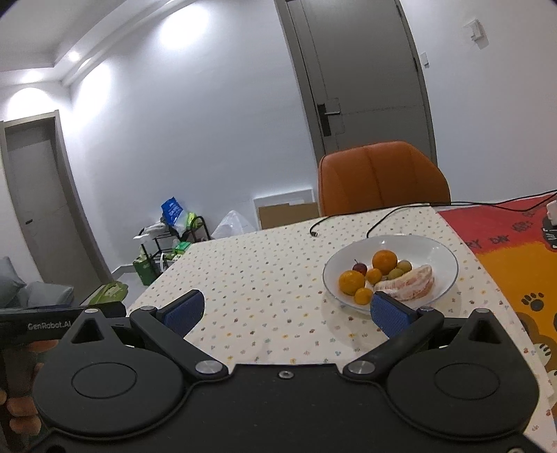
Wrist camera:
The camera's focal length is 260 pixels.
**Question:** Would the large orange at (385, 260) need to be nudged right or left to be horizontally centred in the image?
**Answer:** Left

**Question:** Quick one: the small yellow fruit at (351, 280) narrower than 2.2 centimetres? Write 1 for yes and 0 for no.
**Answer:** 0

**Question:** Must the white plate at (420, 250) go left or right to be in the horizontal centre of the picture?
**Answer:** Left

